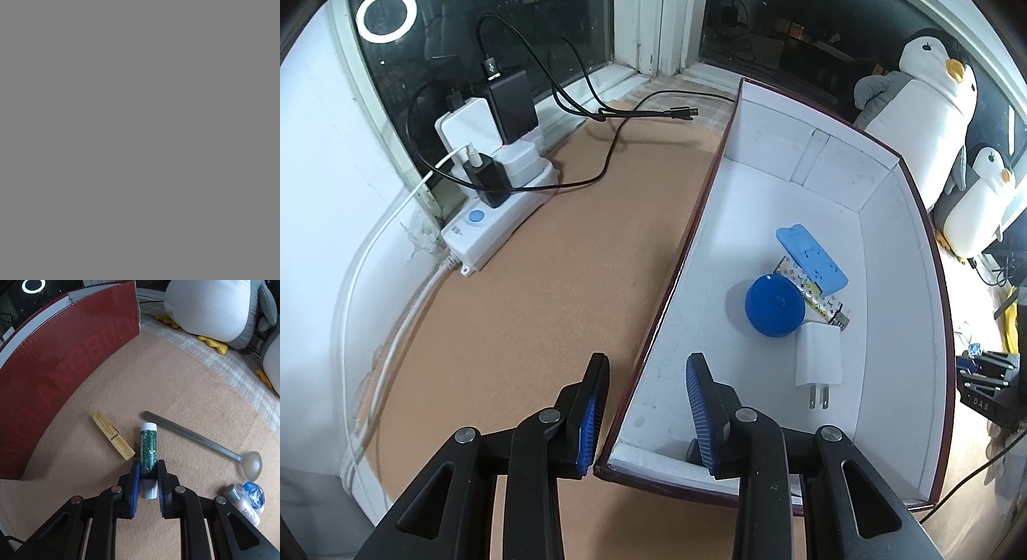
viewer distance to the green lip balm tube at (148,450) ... 111 mm
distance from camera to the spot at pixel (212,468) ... 117 mm
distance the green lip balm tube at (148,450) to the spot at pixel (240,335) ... 223 mm
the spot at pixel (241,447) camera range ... 120 mm
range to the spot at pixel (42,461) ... 134 mm
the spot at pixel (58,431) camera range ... 145 mm
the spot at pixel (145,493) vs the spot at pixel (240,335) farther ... the spot at pixel (240,335)
